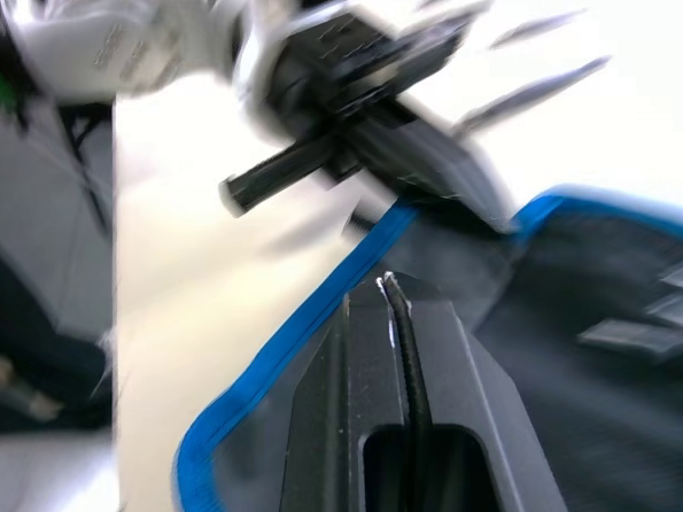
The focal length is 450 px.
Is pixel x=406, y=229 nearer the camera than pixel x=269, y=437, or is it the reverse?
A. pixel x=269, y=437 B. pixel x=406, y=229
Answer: A
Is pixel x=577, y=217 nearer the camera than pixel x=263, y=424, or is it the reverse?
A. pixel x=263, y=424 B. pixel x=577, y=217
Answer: A
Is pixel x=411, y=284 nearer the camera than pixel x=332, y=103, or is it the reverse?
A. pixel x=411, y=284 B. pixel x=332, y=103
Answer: A
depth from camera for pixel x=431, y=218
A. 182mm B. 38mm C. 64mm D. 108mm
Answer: A
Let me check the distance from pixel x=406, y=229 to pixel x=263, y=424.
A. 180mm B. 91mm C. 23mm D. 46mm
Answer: B
